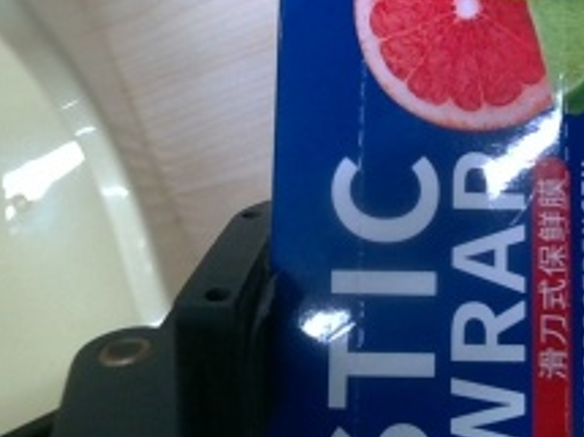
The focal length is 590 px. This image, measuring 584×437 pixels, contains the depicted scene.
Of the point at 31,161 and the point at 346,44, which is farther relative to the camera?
the point at 31,161

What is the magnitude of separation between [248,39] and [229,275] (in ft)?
0.880

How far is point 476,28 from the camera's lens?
0.267 ft

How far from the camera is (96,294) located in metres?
0.338

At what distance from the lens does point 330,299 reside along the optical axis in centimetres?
8.2

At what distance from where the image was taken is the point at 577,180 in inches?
3.09

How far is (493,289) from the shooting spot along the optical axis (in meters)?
0.079

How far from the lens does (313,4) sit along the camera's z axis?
0.085 m

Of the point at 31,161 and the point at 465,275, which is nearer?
the point at 465,275

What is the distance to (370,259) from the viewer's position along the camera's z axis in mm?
82

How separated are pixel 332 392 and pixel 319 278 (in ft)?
0.051

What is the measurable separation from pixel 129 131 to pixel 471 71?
25.9 centimetres

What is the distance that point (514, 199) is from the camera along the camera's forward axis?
3.13 inches

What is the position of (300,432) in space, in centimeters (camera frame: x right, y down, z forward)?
(0.1, 2.9, 8.2)

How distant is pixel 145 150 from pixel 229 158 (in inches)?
1.72

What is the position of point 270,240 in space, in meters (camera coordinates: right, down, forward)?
(-0.003, 0.003, 0.085)

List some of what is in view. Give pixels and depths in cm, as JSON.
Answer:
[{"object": "box", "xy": [449, 215], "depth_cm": 8.1}]
